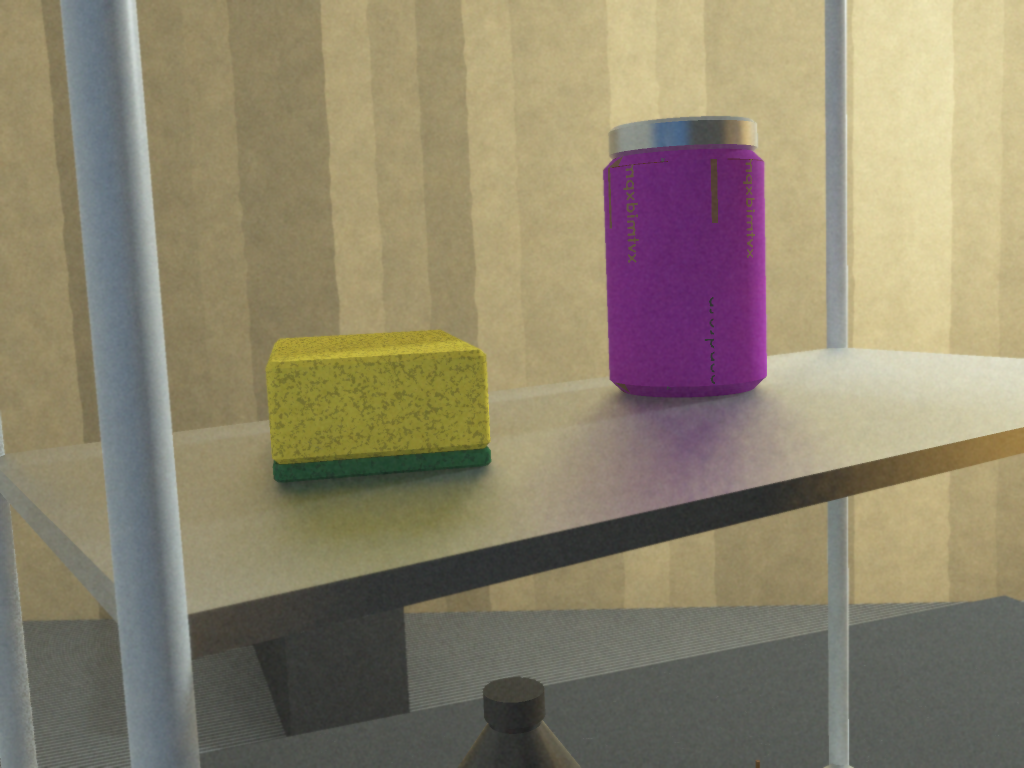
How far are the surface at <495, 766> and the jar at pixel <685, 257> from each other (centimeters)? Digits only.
25.5
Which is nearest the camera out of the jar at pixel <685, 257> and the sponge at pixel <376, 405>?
sponge
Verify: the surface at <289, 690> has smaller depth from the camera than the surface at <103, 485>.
No
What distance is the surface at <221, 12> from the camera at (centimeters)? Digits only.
313.2
